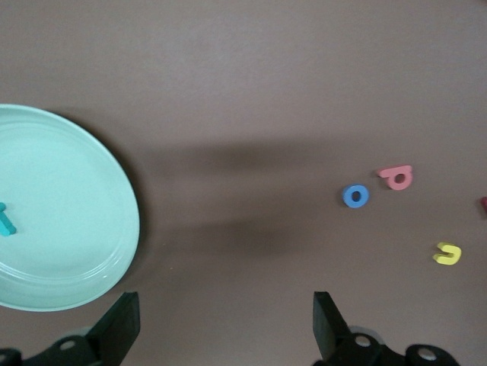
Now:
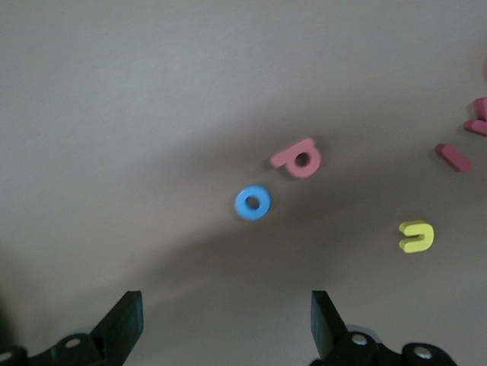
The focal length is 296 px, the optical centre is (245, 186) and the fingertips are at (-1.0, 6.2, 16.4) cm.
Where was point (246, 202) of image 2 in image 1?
[352, 194]
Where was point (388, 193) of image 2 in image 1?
[440, 219]
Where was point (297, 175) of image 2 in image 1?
[392, 187]
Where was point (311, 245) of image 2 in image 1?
[380, 238]
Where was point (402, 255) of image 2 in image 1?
[434, 264]
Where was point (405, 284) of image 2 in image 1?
[427, 285]
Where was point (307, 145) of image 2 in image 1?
[406, 169]
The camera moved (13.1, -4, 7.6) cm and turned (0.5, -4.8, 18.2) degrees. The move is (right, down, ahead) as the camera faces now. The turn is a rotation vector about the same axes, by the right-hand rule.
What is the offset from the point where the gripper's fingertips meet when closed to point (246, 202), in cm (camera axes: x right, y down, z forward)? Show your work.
Same point in image 1: (352, 194)
Lens distortion: small
Without the rotation = (352, 194) rotated by (-0.5, 4.8, -18.2) degrees = (378, 158)
Shift in x = 378 - 246 = 132 px
Pixels from centre = 378 - 245 = 133 px
Depth = (focal length · move right - pixels from centre · move ahead) / shift = (296 · 13.1 - 133 · 7.6) / 132 = (3877.6 - 1010.8) / 132 = 2866.8 / 132 = 21.7 cm
Right of the camera = (x - centre x) · depth / focal length = (246 - 245) · 21.7 / 296 = 0.1 cm
Down from the camera = (y - centre y) · depth / focal length = (202 - 186) · 21.7 / 296 = 1.2 cm
From the fingertips = (right, down, depth) - fingertips = (0.1, 1.2, 21.7) - (-1.0, 6.2, 16.4) = (1.1, -5.0, 5.3) cm
Between the fingers? no
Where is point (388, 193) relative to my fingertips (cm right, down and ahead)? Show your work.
Same point in image 1: (440, 219)
Lens distortion: small
Without the rotation = (440, 219) rotated by (-0.5, 4.8, -18.2) degrees = (478, 153)
Shift in x = 478 - 388 = 90 px
Pixels from centre = 478 - 245 = 233 px
Depth = (focal length · move right - pixels from centre · move ahead) / shift = (296 · 13.1 - 233 · 7.6) / 90 = (3877.6 - 1770.8) / 90 = 2106.8 / 90 = 23.4 cm
Right of the camera = (x - centre x) · depth / focal length = (388 - 245) · 23.4 / 296 = 11.3 cm
Down from the camera = (y - centre y) · depth / focal length = (193 - 186) · 23.4 / 296 = 0.6 cm
From the fingertips = (right, down, depth) - fingertips = (11.3, 0.6, 23.4) - (-1.0, 6.2, 16.4) = (12.3, -5.6, 7.0) cm
Between the fingers? no
